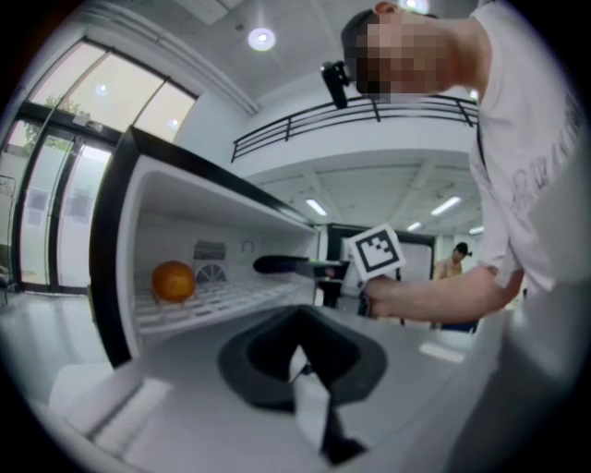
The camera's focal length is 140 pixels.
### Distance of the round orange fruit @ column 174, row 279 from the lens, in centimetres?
15.0

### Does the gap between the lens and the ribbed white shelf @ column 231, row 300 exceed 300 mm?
No.

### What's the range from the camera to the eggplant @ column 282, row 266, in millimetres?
303

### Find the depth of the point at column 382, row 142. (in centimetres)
137.0

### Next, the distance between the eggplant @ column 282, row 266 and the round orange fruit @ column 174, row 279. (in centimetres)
20.4

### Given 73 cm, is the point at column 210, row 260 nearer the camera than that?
Yes.

